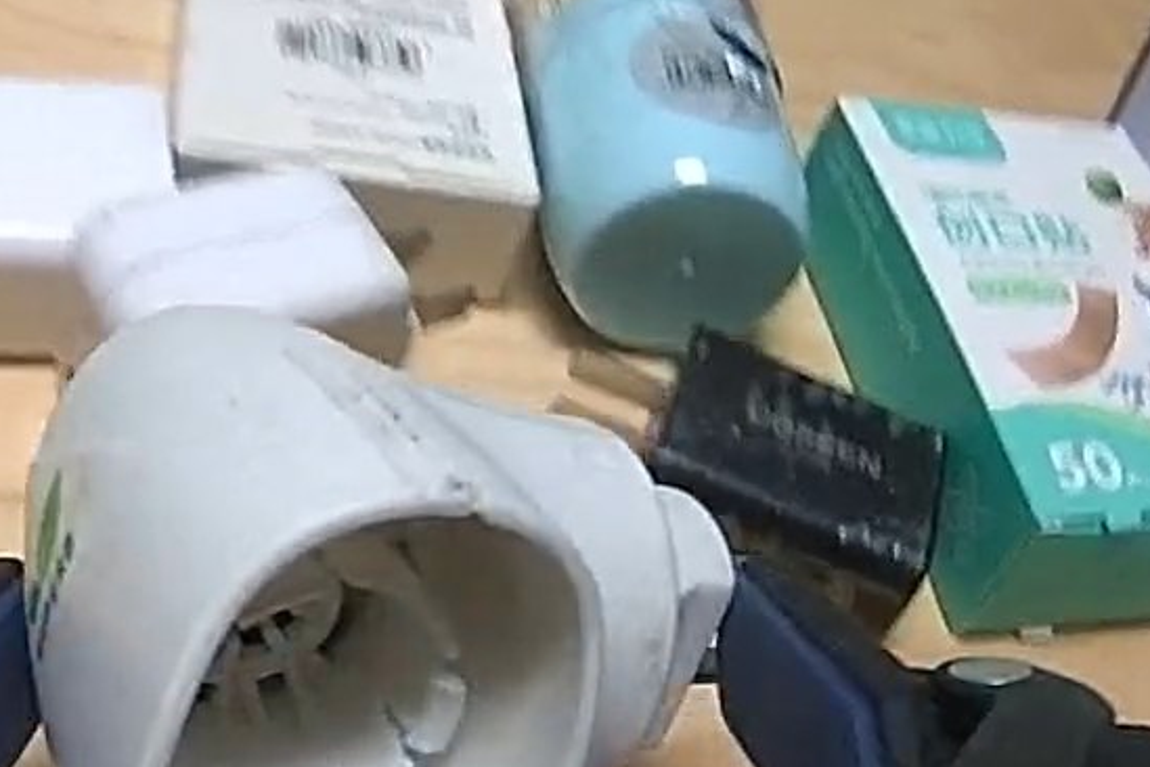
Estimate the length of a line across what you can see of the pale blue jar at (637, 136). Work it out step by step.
Actual span ≈ 4.1 cm
Opposite edges: (537, 156), (784, 107)
Span in the image = sqrt((784 - 537)^2 + (156 - 107)^2) = 252 px
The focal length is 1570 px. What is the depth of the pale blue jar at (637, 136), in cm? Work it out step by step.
Depth = focal length * actual span / span in the image = 1570 * 4.1 / 252 = 25.5 cm
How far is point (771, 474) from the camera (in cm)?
21.7
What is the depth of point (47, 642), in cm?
12.6
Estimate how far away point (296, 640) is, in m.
0.140
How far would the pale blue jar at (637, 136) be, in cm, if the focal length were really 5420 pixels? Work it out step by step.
Depth = focal length * actual span / span in the image = 5420 * 4.1 / 252 = 88.2 cm
